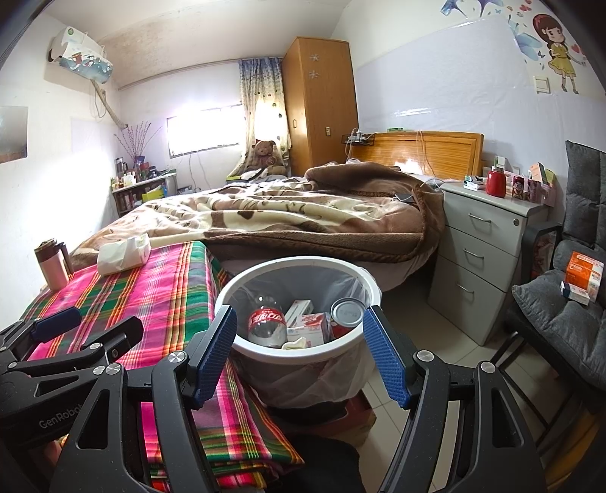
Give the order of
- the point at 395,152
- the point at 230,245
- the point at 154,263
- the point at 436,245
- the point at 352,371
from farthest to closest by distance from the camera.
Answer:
the point at 395,152 → the point at 436,245 → the point at 230,245 → the point at 154,263 → the point at 352,371

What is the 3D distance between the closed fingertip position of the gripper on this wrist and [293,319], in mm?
268

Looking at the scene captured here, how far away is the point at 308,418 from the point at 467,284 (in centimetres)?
77.2

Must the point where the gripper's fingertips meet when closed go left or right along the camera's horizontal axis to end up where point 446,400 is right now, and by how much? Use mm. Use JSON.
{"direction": "right", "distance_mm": 47}

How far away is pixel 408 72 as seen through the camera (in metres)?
1.179

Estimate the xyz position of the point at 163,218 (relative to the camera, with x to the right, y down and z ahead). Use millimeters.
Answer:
(-687, -172, 1052)

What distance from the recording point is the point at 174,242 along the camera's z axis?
72.3 cm

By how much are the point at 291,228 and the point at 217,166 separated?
2.247 metres

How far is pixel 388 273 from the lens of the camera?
0.743 m

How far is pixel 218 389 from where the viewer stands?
0.633 feet

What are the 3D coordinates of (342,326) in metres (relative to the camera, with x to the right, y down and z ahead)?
(0.060, 0.096, 0.288)

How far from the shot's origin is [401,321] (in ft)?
3.024

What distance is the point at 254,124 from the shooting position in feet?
7.885

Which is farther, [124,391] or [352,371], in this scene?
[352,371]

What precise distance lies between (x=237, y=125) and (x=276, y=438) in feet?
9.597

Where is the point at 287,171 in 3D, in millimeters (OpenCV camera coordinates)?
(-113, -944, 2649)

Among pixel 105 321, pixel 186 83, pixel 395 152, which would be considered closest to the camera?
pixel 105 321

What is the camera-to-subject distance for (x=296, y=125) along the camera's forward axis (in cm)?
222.8

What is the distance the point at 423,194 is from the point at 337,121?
1.578 meters

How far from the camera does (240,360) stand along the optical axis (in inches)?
10.30

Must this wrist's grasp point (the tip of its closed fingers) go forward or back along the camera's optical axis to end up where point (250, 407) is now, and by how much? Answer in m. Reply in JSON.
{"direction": "forward", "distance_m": 0.078}

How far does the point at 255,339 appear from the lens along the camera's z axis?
303mm

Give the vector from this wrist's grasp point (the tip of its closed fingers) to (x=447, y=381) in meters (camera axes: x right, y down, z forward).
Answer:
(0.052, 0.009, -0.069)

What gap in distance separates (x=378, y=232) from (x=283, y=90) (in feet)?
8.095

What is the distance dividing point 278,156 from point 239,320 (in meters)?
2.560

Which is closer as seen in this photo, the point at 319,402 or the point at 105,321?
the point at 319,402

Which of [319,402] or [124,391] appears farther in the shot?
[319,402]
